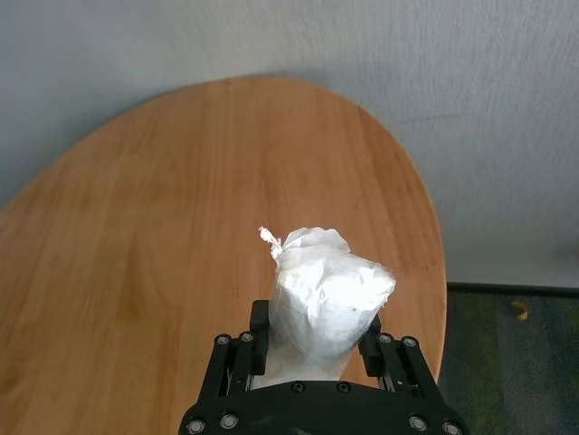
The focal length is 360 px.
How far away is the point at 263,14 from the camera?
16.66 inches

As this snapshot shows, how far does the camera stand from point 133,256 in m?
0.385

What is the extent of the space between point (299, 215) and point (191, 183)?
150mm

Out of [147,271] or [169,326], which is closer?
[169,326]

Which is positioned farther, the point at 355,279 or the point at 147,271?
the point at 147,271

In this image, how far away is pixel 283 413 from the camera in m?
0.099

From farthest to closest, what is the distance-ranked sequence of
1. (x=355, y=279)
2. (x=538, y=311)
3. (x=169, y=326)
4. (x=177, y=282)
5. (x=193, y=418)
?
1. (x=538, y=311)
2. (x=177, y=282)
3. (x=169, y=326)
4. (x=355, y=279)
5. (x=193, y=418)

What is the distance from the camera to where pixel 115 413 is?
0.966 feet

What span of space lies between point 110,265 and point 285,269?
316 mm

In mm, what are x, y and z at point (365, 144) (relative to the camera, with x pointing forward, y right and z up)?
(363, 78, 76)

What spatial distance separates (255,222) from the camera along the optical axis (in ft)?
1.167

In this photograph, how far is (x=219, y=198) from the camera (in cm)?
38.9

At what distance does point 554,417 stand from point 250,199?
0.887m

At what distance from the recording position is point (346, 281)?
136mm

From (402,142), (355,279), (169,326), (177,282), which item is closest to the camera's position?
(355,279)

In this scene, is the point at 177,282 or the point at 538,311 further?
the point at 538,311

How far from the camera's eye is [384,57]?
44.3cm

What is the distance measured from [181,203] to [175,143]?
0.107 meters

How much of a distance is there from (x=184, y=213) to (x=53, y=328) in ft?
0.580

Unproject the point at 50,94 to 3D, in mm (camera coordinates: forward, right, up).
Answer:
(611, -414, 216)

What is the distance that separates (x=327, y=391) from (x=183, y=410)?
0.220 m

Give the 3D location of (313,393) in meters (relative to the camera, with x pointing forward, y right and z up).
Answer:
(0.105, 0.007, -0.052)

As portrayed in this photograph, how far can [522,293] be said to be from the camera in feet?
3.048
